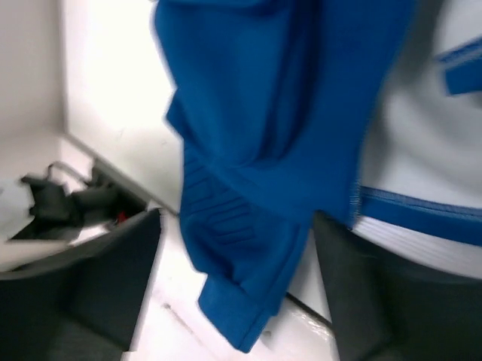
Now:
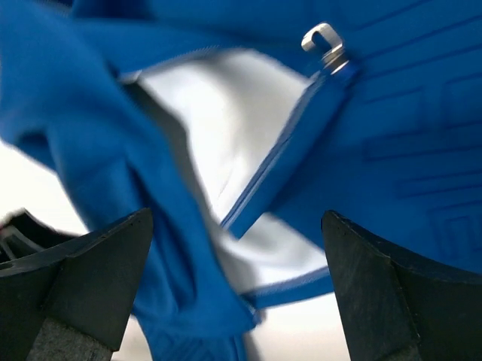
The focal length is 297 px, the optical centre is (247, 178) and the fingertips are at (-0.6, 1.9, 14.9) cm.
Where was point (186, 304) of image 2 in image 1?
[268, 157]
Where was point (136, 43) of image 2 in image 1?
out of view
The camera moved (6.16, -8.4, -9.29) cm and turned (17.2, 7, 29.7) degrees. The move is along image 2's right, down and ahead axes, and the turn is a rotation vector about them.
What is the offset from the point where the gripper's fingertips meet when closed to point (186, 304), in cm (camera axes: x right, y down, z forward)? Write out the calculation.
Match in image 1: (268, 157)
Lens distortion: small
Corrected for the turn = (268, 157) rotated by (-17.2, -7, -29.7) degrees = (243, 245)
Shift in y = 245 - 304 = -59 px
Pixels from centre = 245 - 178 = 67 px
Depth = (focal length * move down - pixels from centre * move ahead) / shift = (297 * (-8.4) - 67 * (-9.29)) / (-59) = (-2494.8 - (-622.43)) / (-59) = -1872.37 / (-59) = 31.7 cm
Right of the camera ~ -6.6 cm
Down from the camera ~ 13.7 cm
Offset = (right, down, depth) - fingertips = (-6.6, 13.7, 31.7) - (-0.6, 1.9, 14.9) = (-6.0, 11.8, 16.8) cm
Between the fingers? no
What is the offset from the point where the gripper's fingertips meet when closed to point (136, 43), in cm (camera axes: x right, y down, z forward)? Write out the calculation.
Match in image 1: out of view, so can't triangulate
Depth by eye ~ 23.1 cm
Right of the camera = (x - centre x) * depth / focal length = (136 - 247) * 23.1 / 297 = -8.6 cm
Down from the camera = (y - centre y) * depth / focal length = (43 - 178) * 23.1 / 297 = -10.5 cm
Offset = (right, down, depth) - fingertips = (-8.6, -10.5, 23.1) - (-0.6, 1.9, 14.9) = (-8.0, -12.4, 8.2) cm
Between the fingers? no
